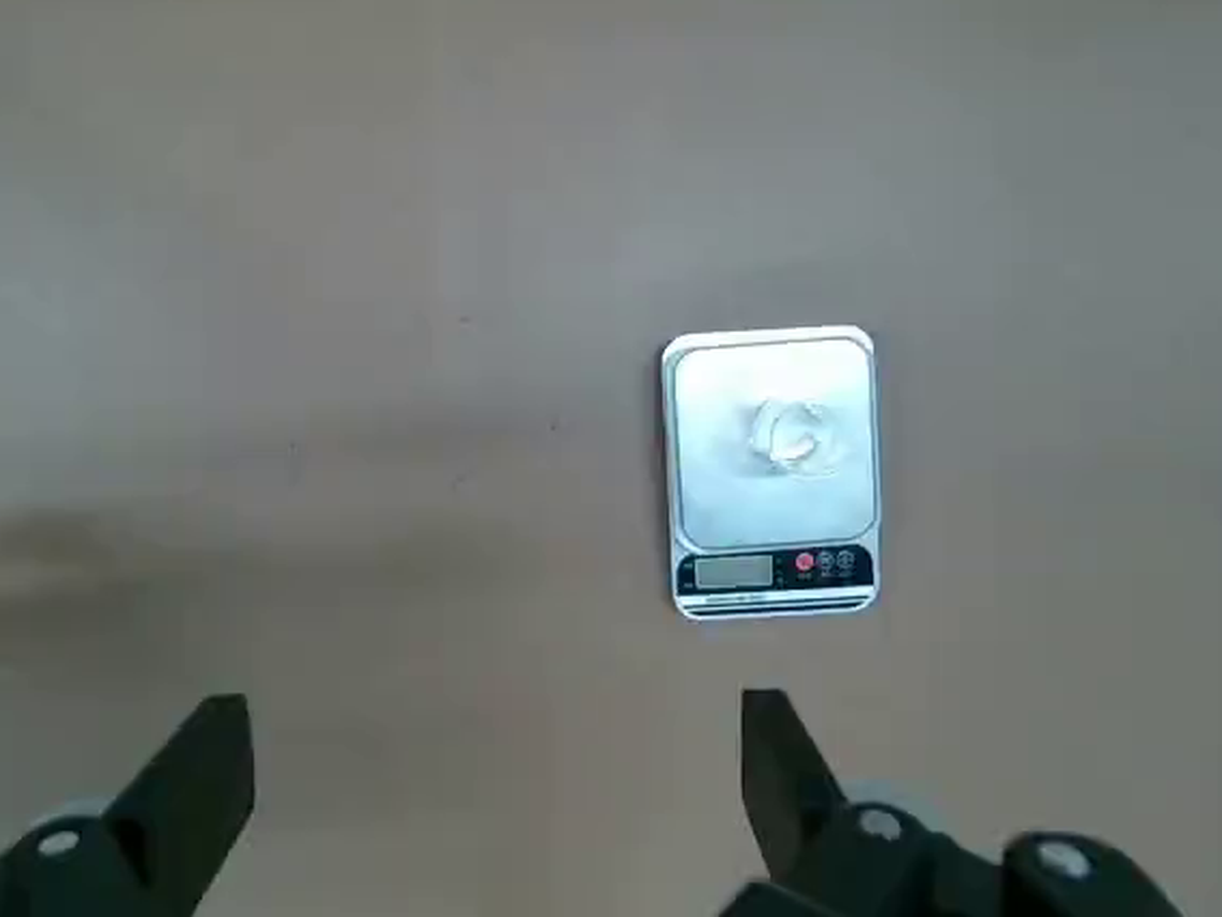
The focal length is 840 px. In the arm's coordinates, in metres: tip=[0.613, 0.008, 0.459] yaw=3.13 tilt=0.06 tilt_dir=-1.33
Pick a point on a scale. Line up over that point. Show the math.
Scale: pixel (773, 470)
Where the gripper would land: (548, 441)
Error right in the picture ~ 0.153 m
Error up in the picture ~ -0.017 m
Picture right, in the arm's axes = (cos(yaw), sin(yaw)) = (cos(3.13), sin(3.13)) = (-1.000, 0.012)
Picture up, in the arm's axes = (-sin(yaw), cos(yaw)) = (-0.012, -1.000)
Move = error right * picture right + error up * picture up = 0.153 * (-1.000, 0.012) + (-0.017) * (-0.012, -1.000) = (-0.153, 0.019) m
Goal = tip + move = (0.613, 0.008) + (-0.153, 0.019) = (0.460, 0.027) m
Distance to move = sqrt((-0.153)**2 + 0.019**2) = 0.154 m
Lined up to begin with (within 0.02 m)? 0.154 >= 0.02, so no
